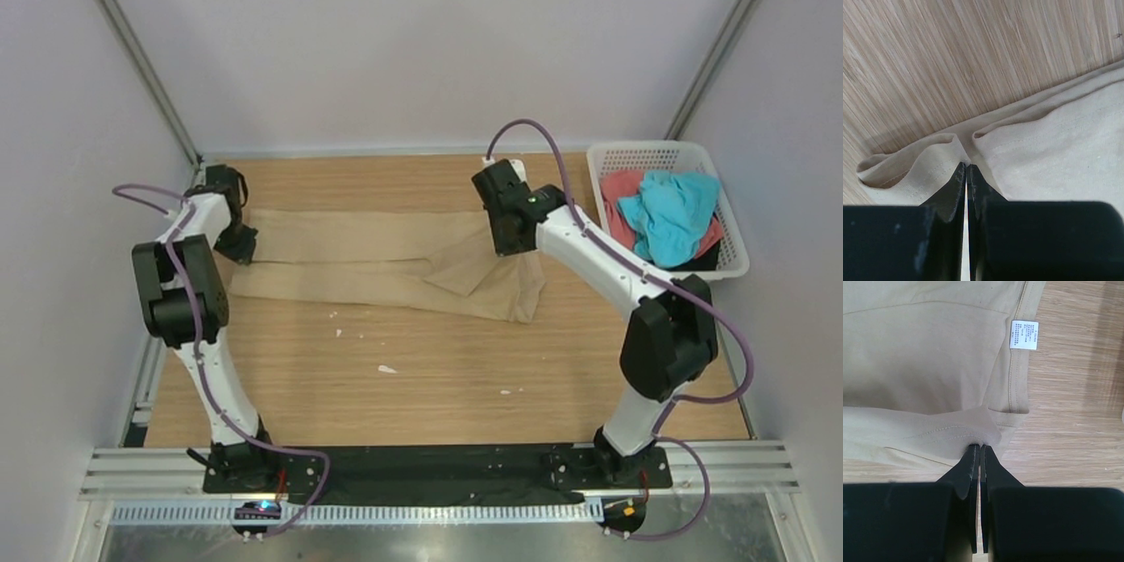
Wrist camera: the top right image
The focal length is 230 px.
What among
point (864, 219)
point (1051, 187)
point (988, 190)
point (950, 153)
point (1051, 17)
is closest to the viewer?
point (864, 219)

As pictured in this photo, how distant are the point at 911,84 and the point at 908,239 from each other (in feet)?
0.396

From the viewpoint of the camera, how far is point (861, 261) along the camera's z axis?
29mm

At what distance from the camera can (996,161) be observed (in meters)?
0.161

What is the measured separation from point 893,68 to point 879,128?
0.136 feet

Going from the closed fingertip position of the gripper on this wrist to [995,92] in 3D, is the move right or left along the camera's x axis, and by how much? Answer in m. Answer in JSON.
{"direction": "right", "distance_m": 0.018}

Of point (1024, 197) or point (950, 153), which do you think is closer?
point (950, 153)

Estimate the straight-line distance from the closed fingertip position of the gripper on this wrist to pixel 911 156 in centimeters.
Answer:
3.9

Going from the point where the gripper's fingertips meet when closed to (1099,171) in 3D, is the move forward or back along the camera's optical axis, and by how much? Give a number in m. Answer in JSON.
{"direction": "forward", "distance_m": 0.027}

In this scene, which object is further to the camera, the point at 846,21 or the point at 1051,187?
the point at 1051,187

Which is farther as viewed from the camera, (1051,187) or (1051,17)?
(1051,187)

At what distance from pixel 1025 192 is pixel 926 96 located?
10.4cm

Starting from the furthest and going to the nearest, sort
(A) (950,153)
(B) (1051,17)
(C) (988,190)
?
(A) (950,153), (B) (1051,17), (C) (988,190)

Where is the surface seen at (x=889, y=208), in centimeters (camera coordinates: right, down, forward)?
(-1.4, 1.0, 3.4)

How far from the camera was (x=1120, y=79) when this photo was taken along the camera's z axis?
14.7 centimetres

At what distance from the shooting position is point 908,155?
0.151 meters

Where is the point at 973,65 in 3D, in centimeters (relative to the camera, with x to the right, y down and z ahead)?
(-0.6, -4.4, 13.5)

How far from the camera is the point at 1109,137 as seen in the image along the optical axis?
0.161 meters

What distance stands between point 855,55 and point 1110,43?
147mm

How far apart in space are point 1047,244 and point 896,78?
130 mm

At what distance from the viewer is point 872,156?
6.08 inches

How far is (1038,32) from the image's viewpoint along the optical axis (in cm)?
13.1

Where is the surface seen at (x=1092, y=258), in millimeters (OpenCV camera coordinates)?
(14, 16, 31)

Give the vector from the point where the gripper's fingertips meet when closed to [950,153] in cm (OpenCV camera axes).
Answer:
(-1.2, -1.0, 0.2)

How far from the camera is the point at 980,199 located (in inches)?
3.51

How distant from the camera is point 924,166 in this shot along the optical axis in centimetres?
15.2

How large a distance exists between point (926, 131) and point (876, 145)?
3.7 cm
